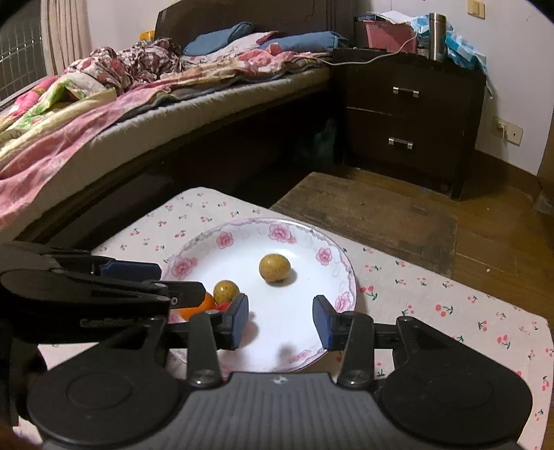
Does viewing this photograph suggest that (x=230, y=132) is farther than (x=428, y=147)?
No

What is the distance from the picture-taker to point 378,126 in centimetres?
83.0

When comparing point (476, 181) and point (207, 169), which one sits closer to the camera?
point (207, 169)

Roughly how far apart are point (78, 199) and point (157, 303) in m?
0.324

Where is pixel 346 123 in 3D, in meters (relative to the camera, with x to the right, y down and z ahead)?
(0.259, -0.450, 0.892)

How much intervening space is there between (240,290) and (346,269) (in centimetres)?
10.6

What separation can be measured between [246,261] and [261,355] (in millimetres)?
112

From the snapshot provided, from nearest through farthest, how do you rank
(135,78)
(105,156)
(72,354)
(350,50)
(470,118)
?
(72,354) → (105,156) → (470,118) → (350,50) → (135,78)

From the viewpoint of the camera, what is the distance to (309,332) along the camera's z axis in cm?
20.8

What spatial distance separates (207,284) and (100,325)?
0.583 ft

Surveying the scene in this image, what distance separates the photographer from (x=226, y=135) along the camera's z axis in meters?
0.522

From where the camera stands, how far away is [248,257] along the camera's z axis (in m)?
0.284

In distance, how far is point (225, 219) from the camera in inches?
13.97

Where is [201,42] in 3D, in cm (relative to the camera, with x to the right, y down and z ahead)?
(-42.2, -108.5, 105.3)

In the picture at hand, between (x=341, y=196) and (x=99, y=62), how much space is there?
2.143 feet

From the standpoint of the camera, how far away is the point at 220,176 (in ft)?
1.777

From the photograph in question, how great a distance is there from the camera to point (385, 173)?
0.939 metres

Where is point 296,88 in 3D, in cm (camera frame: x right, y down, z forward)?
(5.0, -44.6, 65.9)

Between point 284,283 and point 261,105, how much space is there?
1.650ft

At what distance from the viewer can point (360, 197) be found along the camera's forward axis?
1.298 feet

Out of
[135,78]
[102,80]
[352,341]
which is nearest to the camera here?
[352,341]

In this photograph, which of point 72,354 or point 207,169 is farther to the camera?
point 207,169

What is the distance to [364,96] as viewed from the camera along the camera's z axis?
0.785 m
